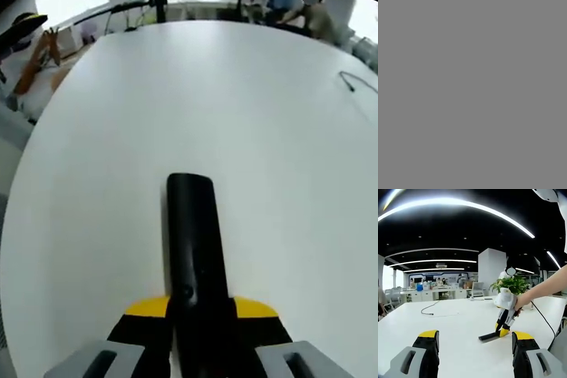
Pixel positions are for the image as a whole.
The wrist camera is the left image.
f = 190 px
estimated depth of the long black remote control @ (195, 270)	11 centimetres
depth to the white table @ (271, 126)	20 centimetres
the spot at (225, 224) depth estimate	15 centimetres
viewer distance to the spot at (274, 159)	17 centimetres
